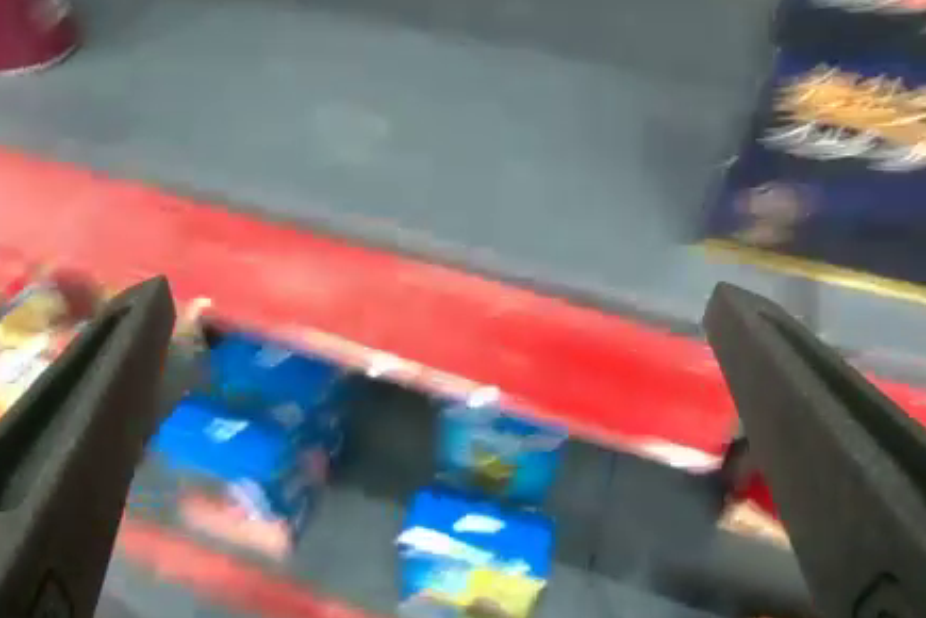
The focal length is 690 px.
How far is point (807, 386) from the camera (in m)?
0.10
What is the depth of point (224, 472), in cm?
49.0
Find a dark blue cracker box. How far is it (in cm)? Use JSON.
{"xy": [475, 546], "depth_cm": 46.5}
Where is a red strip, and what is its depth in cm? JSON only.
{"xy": [224, 580], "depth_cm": 60.2}
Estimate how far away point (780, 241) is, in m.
0.22
